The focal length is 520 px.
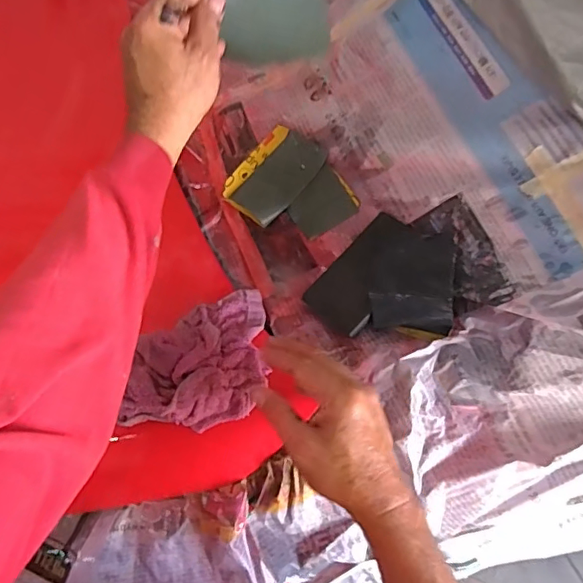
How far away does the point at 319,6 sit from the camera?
19.00 inches

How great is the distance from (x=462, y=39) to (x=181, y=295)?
1.296 ft

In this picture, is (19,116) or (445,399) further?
(19,116)

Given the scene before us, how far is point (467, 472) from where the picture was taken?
19.37 inches

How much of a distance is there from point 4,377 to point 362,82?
1.563 ft

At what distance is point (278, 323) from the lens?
1.763 feet

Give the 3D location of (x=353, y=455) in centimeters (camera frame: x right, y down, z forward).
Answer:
(4.4, 11.8, 38.0)

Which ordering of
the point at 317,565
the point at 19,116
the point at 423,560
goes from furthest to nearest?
the point at 19,116 > the point at 317,565 > the point at 423,560

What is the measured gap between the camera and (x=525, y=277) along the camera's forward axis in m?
0.476

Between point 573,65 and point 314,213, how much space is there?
0.275 meters

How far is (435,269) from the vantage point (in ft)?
1.599

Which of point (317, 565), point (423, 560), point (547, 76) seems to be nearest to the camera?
point (423, 560)

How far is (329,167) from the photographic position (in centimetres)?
59.1

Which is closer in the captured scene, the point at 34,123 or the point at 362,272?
the point at 362,272

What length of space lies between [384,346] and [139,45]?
33.7 centimetres

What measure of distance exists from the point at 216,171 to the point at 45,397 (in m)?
0.379

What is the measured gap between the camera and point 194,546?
523mm

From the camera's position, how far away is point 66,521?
0.510 m

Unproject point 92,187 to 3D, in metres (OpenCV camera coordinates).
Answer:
(-0.142, -0.074, 0.365)

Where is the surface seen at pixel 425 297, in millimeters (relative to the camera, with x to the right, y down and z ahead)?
(124, 5, 490)

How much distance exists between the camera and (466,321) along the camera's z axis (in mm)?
499

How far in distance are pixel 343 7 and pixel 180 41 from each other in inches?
12.27

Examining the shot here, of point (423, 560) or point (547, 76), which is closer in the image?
point (423, 560)
